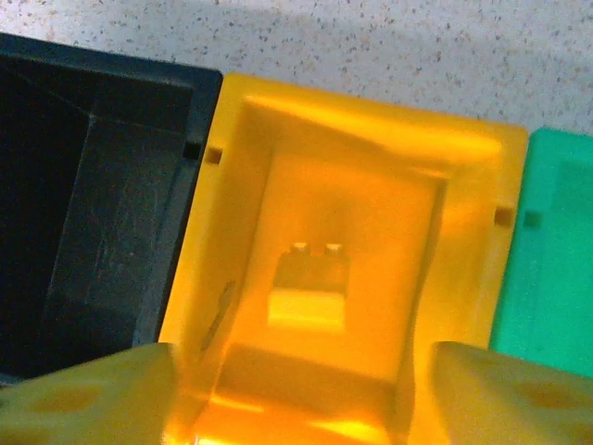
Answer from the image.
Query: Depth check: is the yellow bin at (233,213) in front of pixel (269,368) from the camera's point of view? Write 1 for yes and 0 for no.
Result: 1
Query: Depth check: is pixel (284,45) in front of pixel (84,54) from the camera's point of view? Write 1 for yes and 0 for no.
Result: 0
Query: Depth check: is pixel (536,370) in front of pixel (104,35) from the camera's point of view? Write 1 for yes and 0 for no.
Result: 1
